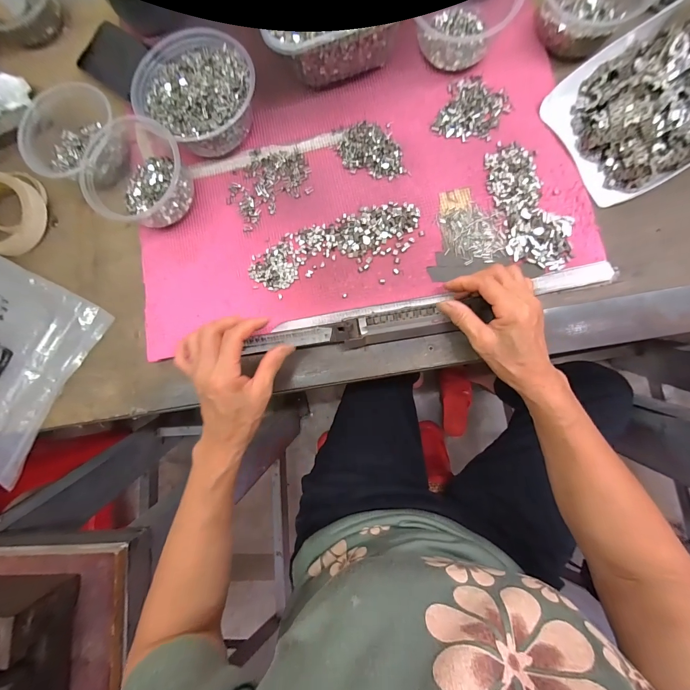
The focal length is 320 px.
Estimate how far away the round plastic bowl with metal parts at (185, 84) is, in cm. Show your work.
Endpoints: (199, 27), (199, 156)
Real span ≈ 15.3 cm
Span in the image = 156 - 27 = 129 px
Distance = focal length * real span / span in the image = 320 * 15.3 / 129 = 38.0 cm
